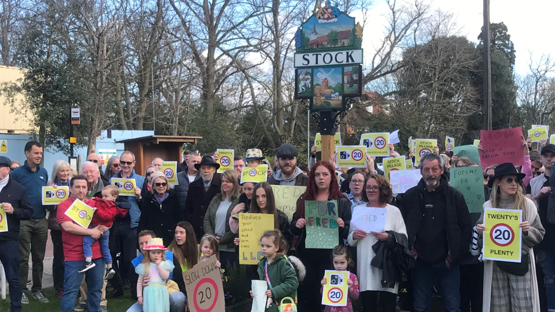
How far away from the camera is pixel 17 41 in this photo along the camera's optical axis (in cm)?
2298

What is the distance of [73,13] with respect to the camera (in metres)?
19.4

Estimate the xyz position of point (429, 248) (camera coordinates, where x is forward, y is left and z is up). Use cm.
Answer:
(509, -150, -91)

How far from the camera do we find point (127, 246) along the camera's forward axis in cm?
786

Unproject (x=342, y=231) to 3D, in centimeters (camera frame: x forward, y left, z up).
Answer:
(542, -68, -79)

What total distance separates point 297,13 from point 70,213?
852 inches

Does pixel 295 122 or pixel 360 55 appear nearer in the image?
pixel 360 55

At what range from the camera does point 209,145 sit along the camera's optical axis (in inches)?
973

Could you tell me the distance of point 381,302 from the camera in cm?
525

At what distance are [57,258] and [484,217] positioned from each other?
617cm

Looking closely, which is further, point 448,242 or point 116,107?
point 116,107

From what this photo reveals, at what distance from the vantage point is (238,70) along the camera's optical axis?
28.4 m

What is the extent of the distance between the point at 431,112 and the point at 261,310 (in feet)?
78.1

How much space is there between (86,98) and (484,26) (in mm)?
16554

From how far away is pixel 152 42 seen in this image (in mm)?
24701

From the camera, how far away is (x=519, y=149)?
6985 mm

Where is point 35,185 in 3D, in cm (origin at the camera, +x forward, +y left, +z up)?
(768, 358, -43)

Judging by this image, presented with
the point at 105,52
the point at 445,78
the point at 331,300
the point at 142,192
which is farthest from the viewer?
the point at 445,78

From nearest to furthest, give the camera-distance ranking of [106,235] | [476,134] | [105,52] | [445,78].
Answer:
1. [106,235]
2. [105,52]
3. [445,78]
4. [476,134]

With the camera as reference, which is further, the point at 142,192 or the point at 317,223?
the point at 142,192

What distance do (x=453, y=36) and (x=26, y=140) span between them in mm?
23061

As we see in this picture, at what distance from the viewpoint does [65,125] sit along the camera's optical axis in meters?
23.7

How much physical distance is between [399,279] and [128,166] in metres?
4.67
